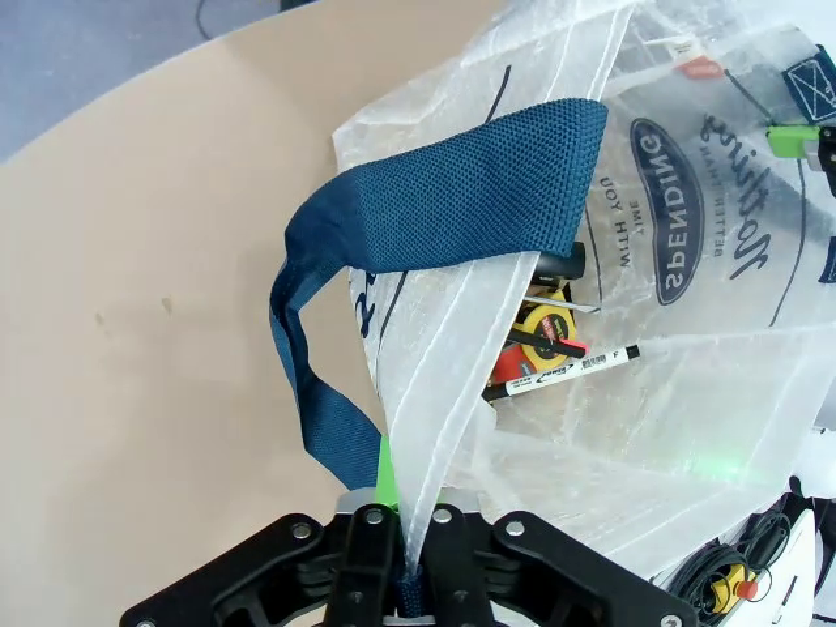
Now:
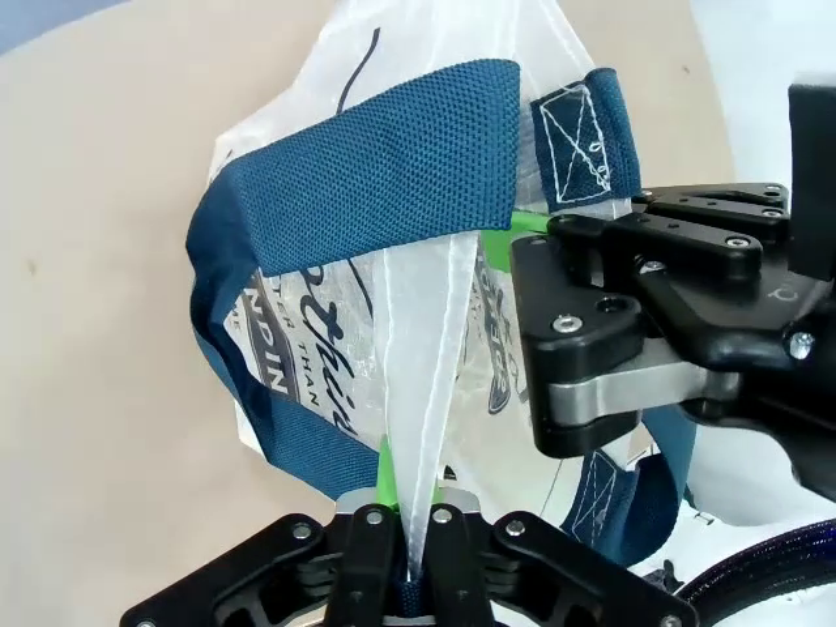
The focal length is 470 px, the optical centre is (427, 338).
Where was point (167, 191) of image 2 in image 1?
[302, 197]
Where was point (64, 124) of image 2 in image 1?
[174, 151]
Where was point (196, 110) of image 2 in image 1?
[312, 120]
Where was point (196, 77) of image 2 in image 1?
[303, 91]
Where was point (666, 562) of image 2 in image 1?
[792, 479]
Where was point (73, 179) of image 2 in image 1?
[197, 201]
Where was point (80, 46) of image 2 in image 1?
[171, 77]
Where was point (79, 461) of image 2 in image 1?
[245, 489]
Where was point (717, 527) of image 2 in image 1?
[827, 434]
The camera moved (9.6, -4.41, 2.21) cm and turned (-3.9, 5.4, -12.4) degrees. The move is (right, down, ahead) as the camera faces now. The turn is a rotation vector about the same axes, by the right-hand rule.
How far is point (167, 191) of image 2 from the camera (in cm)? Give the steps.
Match in image 1: (302, 197)
Lens distortion: too large to triangulate
Estimated depth ≈ 31.1 cm
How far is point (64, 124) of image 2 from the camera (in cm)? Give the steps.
Match in image 1: (174, 151)
Lens distortion: too large to triangulate
Estimated depth ≈ 26.5 cm
